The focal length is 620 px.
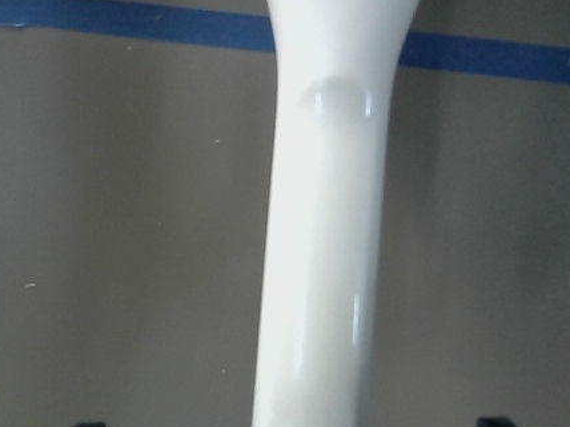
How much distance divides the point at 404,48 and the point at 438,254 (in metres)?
0.07

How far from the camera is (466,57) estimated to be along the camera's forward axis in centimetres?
18.1

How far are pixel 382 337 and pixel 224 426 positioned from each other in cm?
6.6

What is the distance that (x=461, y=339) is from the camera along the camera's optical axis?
0.21 metres

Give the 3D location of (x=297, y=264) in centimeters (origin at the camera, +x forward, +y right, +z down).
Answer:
(13.3, 0.3, 1.1)

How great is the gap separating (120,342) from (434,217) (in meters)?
0.11

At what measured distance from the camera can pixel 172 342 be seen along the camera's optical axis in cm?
21.0

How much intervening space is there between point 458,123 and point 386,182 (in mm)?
27

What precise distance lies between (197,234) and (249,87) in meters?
0.05

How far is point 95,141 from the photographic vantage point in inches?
7.38

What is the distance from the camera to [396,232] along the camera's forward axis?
197mm

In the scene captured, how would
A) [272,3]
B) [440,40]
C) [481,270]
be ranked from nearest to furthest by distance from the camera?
[272,3] < [440,40] < [481,270]

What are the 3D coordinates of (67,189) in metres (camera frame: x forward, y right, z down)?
(0.192, -0.069, -0.008)

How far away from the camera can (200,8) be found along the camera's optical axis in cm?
17.5

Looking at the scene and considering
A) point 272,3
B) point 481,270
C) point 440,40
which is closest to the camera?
point 272,3

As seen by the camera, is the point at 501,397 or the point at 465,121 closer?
the point at 465,121

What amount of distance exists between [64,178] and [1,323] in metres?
0.06

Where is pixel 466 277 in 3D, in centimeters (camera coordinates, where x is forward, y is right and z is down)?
(20.2, 5.8, 2.1)

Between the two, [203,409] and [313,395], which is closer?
[313,395]

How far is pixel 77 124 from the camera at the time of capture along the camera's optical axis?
18.6 centimetres

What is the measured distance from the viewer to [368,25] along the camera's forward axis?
0.12 meters

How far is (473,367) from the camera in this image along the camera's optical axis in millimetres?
213

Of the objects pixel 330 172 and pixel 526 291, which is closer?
pixel 330 172
